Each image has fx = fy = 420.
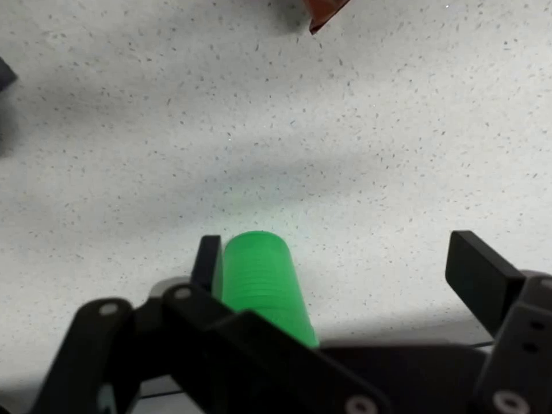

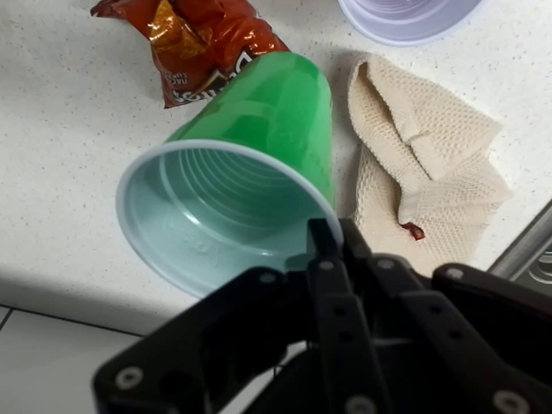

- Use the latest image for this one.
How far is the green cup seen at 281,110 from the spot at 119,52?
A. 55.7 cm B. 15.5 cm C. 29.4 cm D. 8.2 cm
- C.
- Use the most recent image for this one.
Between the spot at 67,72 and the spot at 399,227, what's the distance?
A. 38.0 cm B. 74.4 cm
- A.
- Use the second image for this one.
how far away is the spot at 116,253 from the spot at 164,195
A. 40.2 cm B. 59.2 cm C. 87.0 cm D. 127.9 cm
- A.
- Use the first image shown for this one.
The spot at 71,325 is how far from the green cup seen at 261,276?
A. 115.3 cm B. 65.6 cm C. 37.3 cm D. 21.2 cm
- D.
